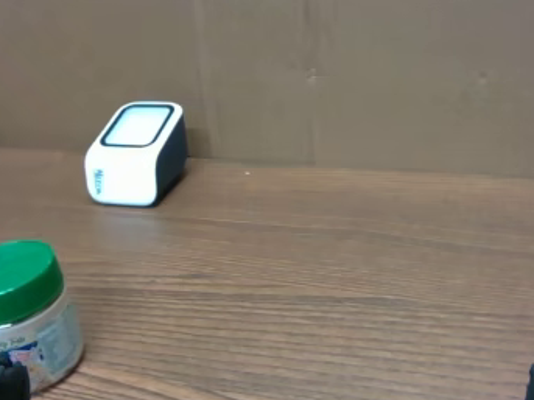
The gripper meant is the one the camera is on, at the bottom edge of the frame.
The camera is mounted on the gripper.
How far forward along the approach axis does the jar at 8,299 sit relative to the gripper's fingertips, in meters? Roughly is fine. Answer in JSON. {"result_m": 0.17}
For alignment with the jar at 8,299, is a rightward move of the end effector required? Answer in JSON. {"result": false}
